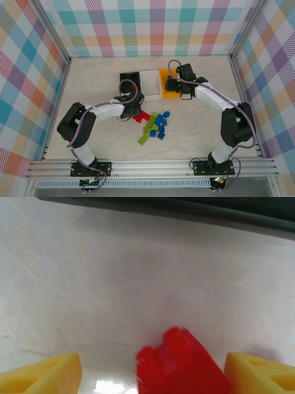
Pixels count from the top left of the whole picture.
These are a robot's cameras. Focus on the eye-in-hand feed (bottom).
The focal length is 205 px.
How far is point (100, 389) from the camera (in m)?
0.105
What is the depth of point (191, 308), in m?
0.106
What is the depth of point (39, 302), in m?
0.099
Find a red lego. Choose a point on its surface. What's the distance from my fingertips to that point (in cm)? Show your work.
Where the fingertips would meet: at (152, 364), depth ≈ 9.3 cm
Red lego: at (181, 369), depth ≈ 7.6 cm
Forward = object depth - fingertip depth = 7.6 - 9.3 = -1.7 cm
Right of the fingertips ≈ 1.1 cm
Down from the fingertips ≈ -0.4 cm
Distance = √(forward² + right² + down²) = √((-1.7)² + 1.1² + (-0.4)²) = 2.1 cm
